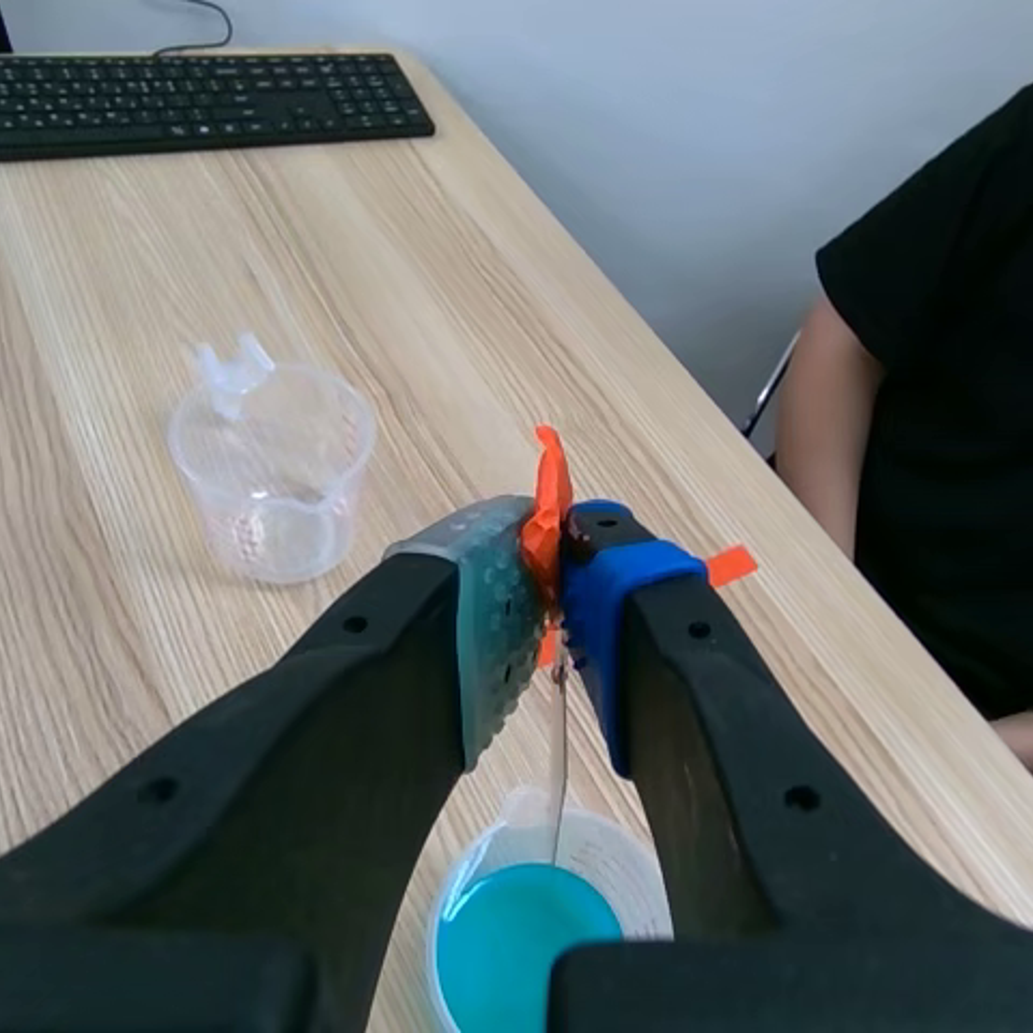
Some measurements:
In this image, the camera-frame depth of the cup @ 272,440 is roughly 47 centimeters.
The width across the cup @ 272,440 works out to 9 centimeters.
